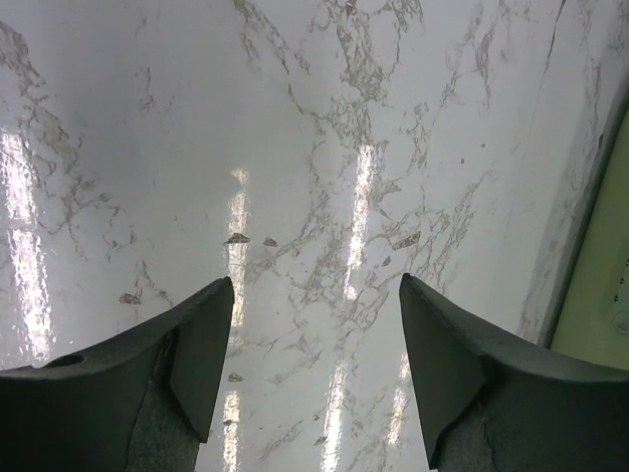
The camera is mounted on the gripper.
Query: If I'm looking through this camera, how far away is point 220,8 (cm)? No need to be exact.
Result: around 18 cm
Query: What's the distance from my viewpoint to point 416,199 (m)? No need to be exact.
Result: around 0.28 m
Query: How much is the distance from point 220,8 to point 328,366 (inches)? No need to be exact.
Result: around 9 in
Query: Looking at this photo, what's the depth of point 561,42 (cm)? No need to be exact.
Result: around 30 cm
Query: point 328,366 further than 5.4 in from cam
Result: yep
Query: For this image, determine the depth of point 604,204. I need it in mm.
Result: around 367 mm
